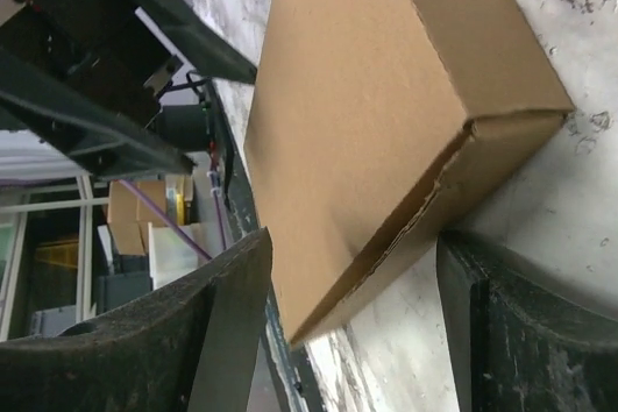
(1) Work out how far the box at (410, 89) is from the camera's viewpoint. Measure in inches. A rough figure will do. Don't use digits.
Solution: four inches
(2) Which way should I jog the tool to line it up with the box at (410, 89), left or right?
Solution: right
